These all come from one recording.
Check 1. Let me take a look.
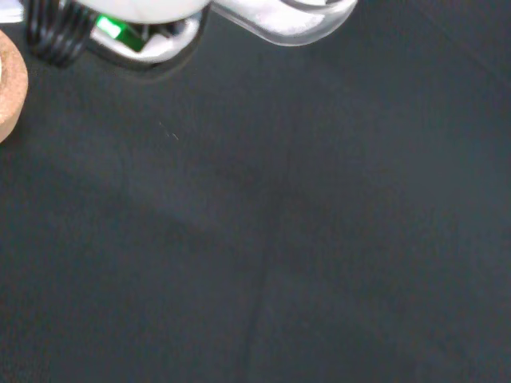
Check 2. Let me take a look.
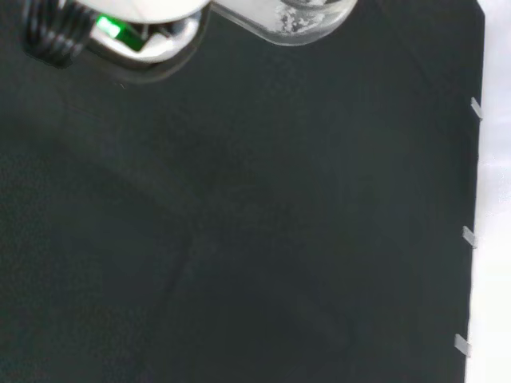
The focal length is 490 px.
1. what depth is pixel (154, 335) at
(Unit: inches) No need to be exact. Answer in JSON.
{"result_in": 13}
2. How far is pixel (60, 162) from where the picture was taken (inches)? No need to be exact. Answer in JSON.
{"result_in": 12}
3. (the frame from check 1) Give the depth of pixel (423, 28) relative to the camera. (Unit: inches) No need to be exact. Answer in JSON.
{"result_in": 24}
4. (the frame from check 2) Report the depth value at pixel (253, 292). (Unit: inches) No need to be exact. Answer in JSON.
{"result_in": 16}
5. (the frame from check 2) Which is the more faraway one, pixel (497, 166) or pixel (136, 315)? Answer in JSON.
{"result": "pixel (497, 166)"}
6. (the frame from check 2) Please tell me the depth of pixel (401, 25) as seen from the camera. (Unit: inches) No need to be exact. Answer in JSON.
{"result_in": 27}
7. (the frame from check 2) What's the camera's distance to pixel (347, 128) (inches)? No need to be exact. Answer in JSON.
{"result_in": 22}
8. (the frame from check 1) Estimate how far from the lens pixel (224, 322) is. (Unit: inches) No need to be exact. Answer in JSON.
{"result_in": 13}
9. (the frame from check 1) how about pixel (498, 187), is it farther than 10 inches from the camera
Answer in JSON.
{"result": true}
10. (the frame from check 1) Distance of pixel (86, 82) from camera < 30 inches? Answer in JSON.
{"result": true}
